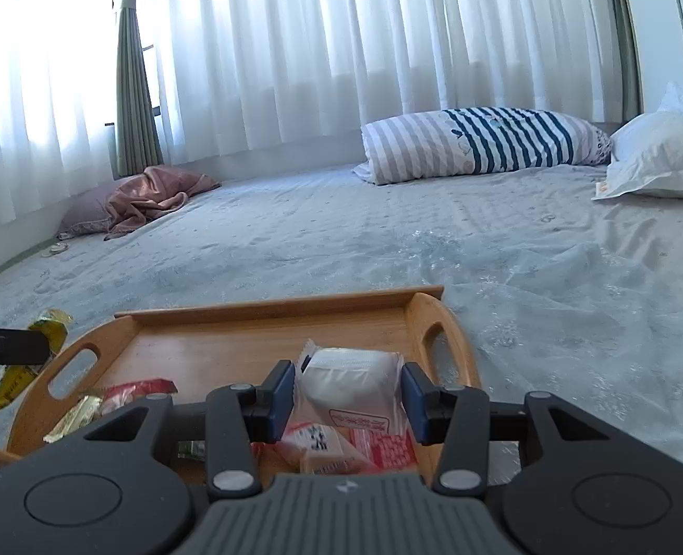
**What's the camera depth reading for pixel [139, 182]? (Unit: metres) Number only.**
1.319

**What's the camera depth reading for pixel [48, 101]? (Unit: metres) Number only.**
1.043

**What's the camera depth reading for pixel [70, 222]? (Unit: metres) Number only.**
1.208

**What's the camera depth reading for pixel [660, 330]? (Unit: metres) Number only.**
0.269

